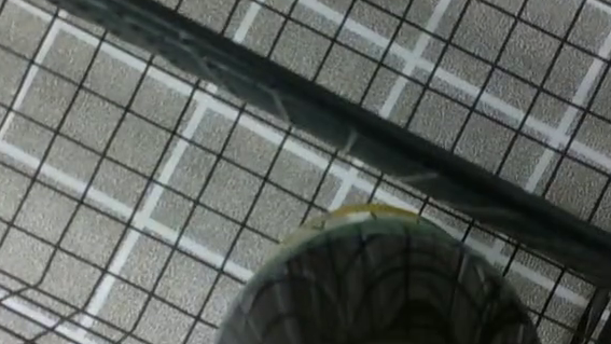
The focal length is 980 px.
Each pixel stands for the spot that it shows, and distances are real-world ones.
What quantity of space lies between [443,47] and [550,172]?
4.9 cm

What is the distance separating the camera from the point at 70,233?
11.50 inches

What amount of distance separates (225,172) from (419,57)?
66mm

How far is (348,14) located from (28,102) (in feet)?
0.32

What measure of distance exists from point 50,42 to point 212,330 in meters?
0.10

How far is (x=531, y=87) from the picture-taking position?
0.28 m

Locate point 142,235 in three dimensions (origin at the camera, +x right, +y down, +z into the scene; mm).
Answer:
(-48, 19, 290)

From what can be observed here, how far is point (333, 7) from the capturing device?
286 millimetres

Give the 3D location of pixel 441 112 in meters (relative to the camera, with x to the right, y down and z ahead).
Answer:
(0.040, -0.017, 0.286)

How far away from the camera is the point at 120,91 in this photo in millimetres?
290

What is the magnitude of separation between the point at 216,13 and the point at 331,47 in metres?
0.04

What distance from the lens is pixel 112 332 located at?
0.29 metres

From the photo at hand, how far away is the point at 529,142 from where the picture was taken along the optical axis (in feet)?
0.94

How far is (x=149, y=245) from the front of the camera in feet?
0.95

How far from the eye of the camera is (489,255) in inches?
11.25

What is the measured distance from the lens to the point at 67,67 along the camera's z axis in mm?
291

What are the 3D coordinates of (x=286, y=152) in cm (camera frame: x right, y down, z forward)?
(-0.6, -0.6, 28.8)

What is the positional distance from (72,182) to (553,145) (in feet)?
0.47
